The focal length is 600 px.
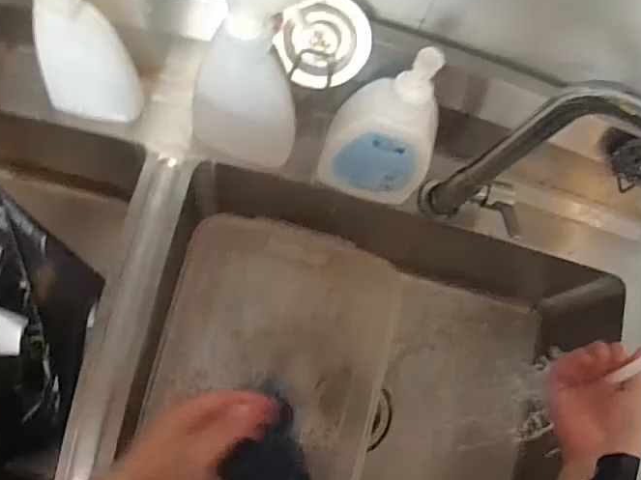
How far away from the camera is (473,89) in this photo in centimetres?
57.4

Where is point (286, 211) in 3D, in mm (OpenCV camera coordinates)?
(-42, -36, 747)

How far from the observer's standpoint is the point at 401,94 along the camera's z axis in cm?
44.4

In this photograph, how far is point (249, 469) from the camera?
0.69 metres

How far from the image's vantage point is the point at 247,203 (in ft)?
2.43

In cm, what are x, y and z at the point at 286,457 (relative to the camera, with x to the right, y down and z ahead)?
(-4.2, 26.7, 69.6)

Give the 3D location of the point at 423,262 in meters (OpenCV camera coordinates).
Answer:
(0.138, 0.030, 0.789)

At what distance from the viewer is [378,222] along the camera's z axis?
2.497ft

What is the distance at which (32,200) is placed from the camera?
0.85 meters

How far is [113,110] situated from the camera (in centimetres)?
58.2

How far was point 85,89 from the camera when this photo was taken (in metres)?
0.55

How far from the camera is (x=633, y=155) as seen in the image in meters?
0.52
